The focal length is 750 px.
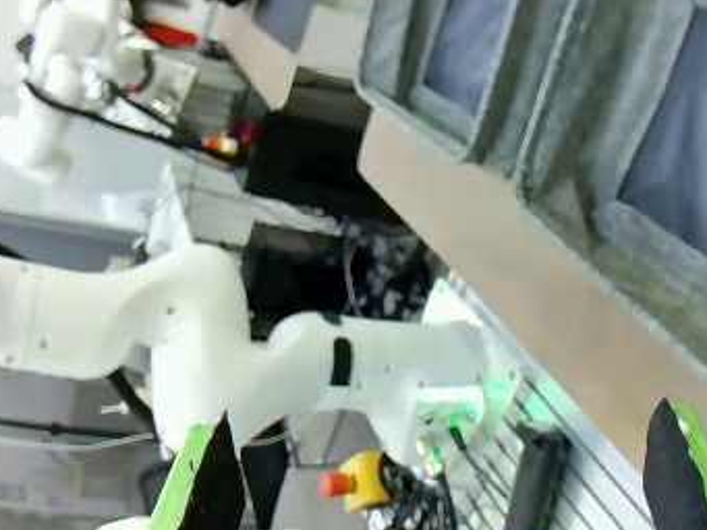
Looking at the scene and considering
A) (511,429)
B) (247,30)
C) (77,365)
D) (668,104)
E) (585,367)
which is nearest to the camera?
(668,104)

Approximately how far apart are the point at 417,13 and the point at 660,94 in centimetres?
39.3

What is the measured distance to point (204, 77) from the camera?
2.130 meters

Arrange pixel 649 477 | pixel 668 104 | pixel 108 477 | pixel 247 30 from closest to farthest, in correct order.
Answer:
1. pixel 649 477
2. pixel 668 104
3. pixel 247 30
4. pixel 108 477

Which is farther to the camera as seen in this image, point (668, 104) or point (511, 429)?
point (511, 429)

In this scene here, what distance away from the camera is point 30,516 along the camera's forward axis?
3.245m

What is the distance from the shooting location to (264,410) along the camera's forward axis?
31.46 inches

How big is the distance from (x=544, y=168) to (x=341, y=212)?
1.581m

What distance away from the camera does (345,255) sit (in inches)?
120.59

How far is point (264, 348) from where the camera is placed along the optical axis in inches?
32.25

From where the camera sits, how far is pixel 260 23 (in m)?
2.091

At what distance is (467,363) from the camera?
2.991ft

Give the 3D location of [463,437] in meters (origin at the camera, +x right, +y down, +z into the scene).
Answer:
(0.131, 0.209, 0.897)

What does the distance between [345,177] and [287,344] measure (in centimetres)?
125.8

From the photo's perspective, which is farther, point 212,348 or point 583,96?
point 212,348

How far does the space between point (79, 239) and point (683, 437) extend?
5283 millimetres

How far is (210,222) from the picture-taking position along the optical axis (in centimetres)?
304.9

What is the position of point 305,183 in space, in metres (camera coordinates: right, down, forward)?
(-0.127, -0.216, 2.010)

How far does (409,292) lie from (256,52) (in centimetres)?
106.3

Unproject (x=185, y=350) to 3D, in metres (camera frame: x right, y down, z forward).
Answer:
(-0.173, 0.089, 0.772)

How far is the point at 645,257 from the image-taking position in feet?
1.656

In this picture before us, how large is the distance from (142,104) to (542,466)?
1621mm
